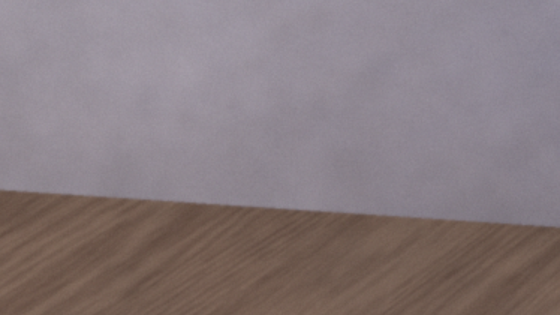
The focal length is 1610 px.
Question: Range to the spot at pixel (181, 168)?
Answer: 574 mm.

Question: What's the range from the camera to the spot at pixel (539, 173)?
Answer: 585 mm.

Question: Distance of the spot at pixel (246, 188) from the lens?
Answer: 583 mm.

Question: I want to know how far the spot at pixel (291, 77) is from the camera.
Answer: 543 mm.

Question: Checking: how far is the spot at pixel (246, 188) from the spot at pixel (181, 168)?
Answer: 25 mm.

